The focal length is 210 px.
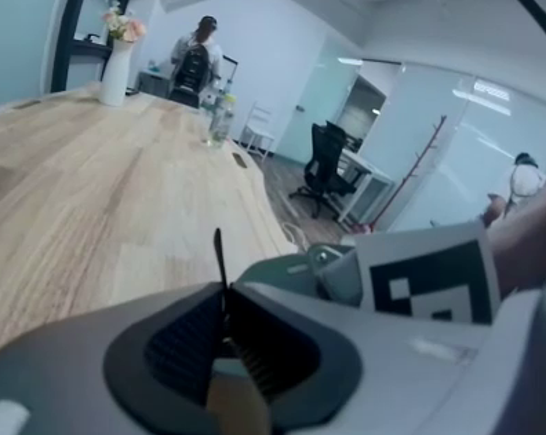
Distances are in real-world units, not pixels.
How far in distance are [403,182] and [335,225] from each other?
1.168 meters

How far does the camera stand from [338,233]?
2.936m

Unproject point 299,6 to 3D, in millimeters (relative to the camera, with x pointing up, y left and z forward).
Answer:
(3758, -719, 2684)

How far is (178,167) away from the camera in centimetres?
42.9

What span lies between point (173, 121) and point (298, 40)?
3.874m

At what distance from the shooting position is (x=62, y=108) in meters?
0.374

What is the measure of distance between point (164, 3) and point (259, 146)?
3.163 meters

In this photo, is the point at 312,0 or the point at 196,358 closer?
the point at 196,358

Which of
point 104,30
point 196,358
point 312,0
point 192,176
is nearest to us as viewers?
point 196,358

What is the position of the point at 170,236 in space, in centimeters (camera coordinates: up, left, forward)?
(-2.9, 14.1, 26.7)

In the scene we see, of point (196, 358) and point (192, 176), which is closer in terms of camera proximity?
point (196, 358)

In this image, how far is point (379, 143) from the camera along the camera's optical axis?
336.4 cm

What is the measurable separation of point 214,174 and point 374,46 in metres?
5.036

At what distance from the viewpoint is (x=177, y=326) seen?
6.8cm

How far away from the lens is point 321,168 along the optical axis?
2.668 m

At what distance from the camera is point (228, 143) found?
764 mm

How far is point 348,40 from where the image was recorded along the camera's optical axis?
11.239ft

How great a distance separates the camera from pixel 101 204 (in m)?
0.234

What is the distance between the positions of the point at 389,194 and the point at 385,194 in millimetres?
71

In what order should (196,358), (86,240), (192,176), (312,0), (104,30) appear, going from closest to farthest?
1. (196,358)
2. (86,240)
3. (192,176)
4. (104,30)
5. (312,0)

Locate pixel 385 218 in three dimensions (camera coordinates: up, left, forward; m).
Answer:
(-0.044, -1.736, 3.167)

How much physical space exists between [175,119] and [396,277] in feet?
3.006

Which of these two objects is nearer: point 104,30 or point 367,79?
point 104,30
